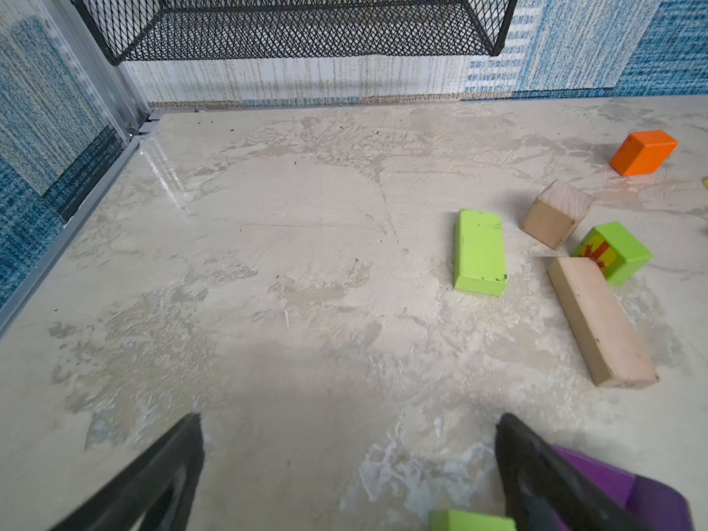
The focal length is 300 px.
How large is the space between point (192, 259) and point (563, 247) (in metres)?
0.275

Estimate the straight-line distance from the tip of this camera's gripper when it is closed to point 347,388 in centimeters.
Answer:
7.1

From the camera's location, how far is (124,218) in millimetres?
247

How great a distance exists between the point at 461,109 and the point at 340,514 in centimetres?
36.8

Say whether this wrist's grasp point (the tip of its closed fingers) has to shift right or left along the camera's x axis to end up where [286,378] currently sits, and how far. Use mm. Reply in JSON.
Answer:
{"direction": "left", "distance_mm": 37}

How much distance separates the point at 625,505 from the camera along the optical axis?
0.112 m

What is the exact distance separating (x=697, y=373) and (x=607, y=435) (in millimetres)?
71

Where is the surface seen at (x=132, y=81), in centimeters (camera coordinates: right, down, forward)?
(-27.7, -21.6, 36.2)

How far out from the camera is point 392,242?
227mm

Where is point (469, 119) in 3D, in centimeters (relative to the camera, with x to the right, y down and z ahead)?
(12.9, -15.3, 33.0)

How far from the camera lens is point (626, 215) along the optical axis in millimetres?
240

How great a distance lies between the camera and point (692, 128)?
310mm

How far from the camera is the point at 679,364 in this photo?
172mm

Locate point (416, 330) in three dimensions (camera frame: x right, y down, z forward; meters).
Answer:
(0.038, 0.037, 0.186)

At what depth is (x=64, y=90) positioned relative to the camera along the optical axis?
31.2cm

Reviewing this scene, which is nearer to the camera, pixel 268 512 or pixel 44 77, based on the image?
pixel 268 512

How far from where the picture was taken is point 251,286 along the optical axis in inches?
8.11

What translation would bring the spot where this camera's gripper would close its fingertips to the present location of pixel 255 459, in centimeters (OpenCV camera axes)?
(-4.7, 4.1, 5.1)

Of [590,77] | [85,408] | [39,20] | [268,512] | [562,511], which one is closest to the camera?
[562,511]

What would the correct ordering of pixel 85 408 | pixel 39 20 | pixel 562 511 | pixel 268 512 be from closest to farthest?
pixel 562 511 < pixel 268 512 < pixel 85 408 < pixel 39 20

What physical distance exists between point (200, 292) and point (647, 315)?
0.951 feet

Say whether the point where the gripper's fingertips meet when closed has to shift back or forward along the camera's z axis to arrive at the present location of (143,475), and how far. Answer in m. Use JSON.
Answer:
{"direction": "back", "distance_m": 0.027}

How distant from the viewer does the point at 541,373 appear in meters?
0.170

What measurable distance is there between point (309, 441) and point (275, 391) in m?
0.031

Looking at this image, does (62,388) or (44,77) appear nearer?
(62,388)

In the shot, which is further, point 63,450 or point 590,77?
point 590,77

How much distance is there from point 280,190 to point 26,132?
0.822ft
